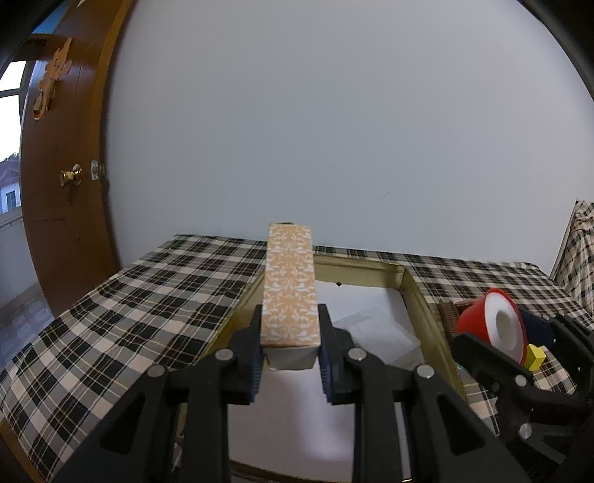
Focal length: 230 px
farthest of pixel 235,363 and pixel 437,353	pixel 437,353
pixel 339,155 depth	42.6 centimeters
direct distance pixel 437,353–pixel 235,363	18.2 centimeters
